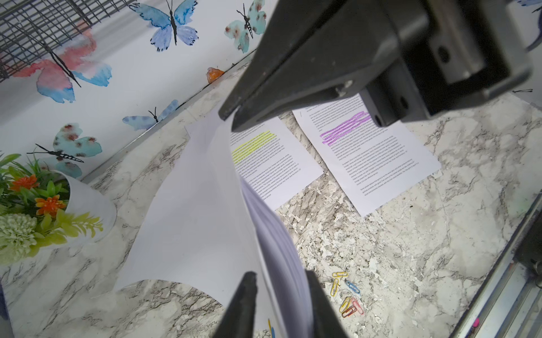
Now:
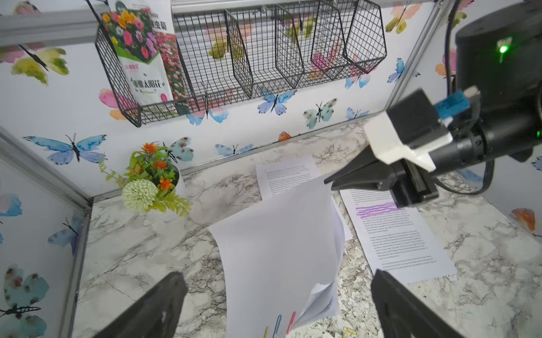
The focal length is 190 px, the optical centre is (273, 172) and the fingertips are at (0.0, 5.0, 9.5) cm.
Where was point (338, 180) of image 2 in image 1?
[245, 106]
